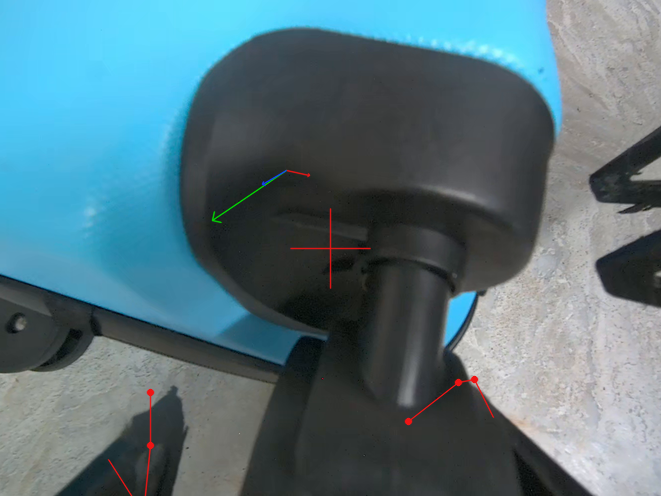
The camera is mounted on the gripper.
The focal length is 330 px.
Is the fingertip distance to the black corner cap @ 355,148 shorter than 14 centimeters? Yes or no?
yes
